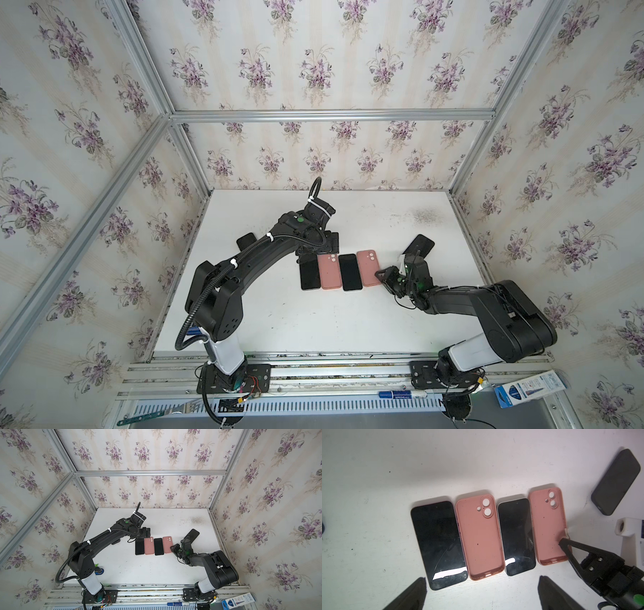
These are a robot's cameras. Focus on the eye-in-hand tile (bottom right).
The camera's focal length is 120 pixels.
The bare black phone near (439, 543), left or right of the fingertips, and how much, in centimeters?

left: 8.1 cm

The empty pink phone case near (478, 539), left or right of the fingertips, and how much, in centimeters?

left: 1.0 cm

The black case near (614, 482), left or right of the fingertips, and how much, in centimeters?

right: 32.6 cm

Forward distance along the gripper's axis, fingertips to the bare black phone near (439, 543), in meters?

~0.111 m

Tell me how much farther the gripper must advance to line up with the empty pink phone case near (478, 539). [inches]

~5.1 in

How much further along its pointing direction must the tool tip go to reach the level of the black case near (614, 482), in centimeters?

~23.8 cm

